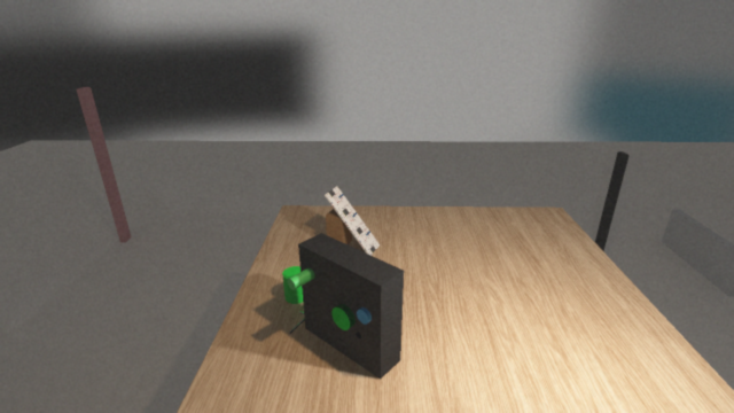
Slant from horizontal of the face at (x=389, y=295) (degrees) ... 90°
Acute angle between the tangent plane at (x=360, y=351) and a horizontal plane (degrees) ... 90°
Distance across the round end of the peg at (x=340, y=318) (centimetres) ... 4 cm
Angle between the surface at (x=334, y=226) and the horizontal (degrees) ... 90°
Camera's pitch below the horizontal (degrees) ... 25°
